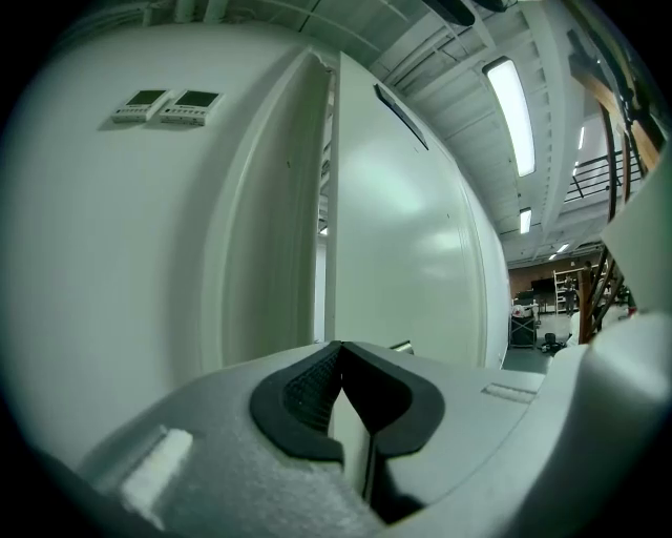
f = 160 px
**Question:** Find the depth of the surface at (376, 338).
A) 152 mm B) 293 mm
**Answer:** A

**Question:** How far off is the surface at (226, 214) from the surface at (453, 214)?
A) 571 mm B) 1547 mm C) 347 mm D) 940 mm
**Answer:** A

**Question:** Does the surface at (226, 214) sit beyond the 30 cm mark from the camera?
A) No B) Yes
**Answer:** A

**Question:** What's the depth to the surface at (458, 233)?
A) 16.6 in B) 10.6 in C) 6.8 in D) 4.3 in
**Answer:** A

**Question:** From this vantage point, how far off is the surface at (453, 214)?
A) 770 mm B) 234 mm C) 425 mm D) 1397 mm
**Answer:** C

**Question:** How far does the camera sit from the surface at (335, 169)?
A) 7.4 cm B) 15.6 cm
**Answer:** B

